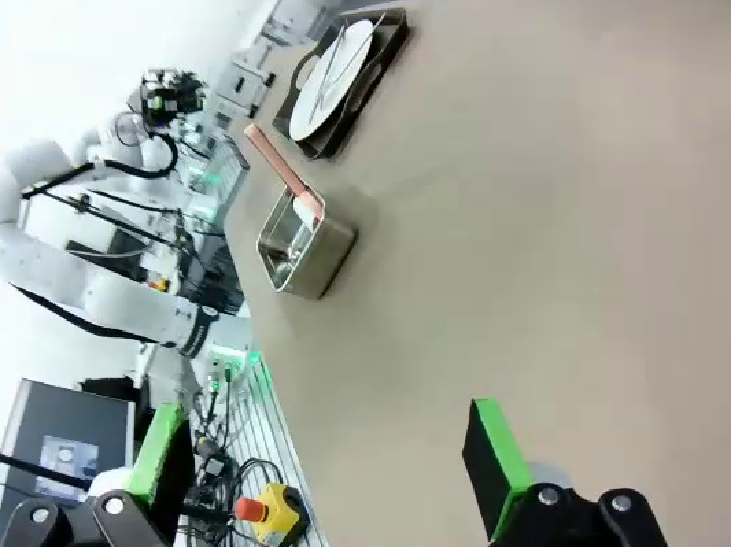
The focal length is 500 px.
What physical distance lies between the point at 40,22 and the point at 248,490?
4541 millimetres

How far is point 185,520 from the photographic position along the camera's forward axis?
99.8 cm

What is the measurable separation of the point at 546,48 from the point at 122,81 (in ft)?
14.766

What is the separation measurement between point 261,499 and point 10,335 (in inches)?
120.55

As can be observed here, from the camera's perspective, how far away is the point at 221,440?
107.9 centimetres

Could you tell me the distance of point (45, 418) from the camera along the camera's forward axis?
3.662ft

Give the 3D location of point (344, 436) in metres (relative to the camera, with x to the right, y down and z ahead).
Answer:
(-0.019, 0.159, 0.467)

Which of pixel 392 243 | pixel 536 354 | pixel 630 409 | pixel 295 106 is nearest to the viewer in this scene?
pixel 630 409

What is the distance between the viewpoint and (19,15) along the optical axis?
3.259m

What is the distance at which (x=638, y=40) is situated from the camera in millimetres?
338

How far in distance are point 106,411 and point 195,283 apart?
0.980m

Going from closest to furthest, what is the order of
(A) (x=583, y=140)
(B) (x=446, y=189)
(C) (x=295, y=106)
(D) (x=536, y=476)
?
(D) (x=536, y=476)
(A) (x=583, y=140)
(B) (x=446, y=189)
(C) (x=295, y=106)

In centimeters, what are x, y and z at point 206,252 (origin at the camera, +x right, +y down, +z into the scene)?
(-70.7, -9.3, 213.3)

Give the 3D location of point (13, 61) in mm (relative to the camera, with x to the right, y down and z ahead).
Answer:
(-3126, -1938, 3361)

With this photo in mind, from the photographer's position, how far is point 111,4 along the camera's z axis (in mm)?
3639

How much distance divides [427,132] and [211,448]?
826 mm

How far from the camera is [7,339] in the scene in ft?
8.937

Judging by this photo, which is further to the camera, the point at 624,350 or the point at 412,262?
the point at 412,262

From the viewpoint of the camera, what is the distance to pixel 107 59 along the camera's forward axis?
12.451ft

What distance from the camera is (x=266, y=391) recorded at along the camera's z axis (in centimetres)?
99.0

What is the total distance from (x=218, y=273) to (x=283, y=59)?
110.7 centimetres

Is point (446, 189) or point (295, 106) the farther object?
point (295, 106)

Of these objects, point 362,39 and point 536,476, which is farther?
point 362,39
